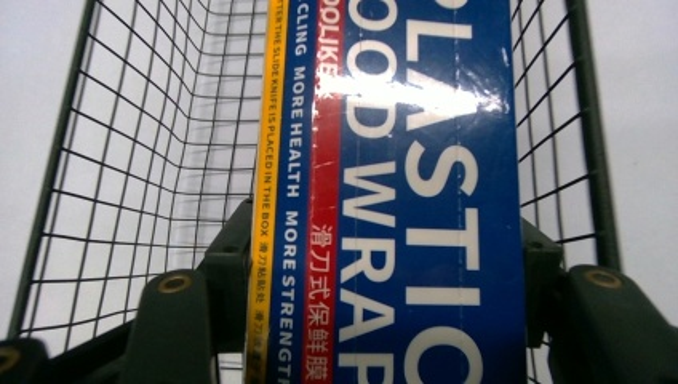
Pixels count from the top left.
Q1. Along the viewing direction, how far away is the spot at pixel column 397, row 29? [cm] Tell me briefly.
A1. Somewhere near 6.5 centimetres.

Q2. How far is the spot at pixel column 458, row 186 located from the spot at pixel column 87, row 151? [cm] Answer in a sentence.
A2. I get 20.9 centimetres.

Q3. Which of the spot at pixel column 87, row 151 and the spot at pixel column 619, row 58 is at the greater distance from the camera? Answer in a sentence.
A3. The spot at pixel column 87, row 151, it's more distant.

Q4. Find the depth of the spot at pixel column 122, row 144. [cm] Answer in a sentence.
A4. It's roughly 19.0 centimetres from the lens.

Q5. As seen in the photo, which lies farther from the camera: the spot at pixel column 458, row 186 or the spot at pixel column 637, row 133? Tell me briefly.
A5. Probably the spot at pixel column 637, row 133.

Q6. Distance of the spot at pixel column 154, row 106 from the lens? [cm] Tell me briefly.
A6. 19.2 centimetres or so.

